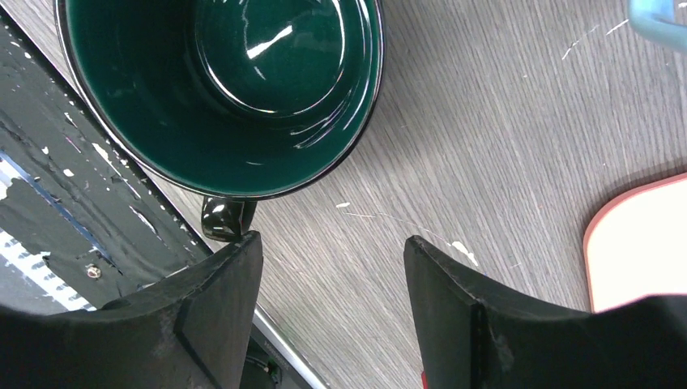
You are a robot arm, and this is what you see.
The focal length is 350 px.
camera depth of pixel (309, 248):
9.3 in
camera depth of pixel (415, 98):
7.4 in
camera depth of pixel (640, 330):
1.5 in
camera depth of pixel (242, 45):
6.4 in
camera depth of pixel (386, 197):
8.5 in
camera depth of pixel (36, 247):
9.3 in
